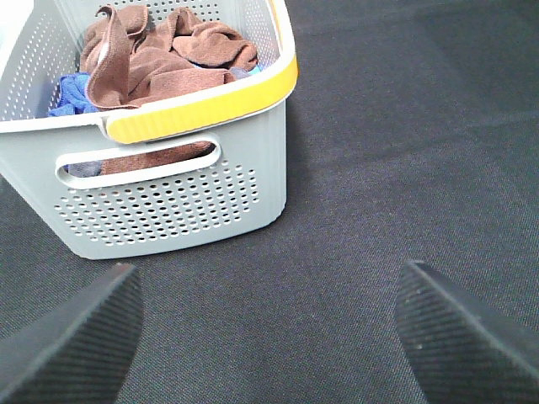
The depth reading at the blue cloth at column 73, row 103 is 18.9 inches.
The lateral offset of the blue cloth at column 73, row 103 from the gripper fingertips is 8.5 inches to the left.
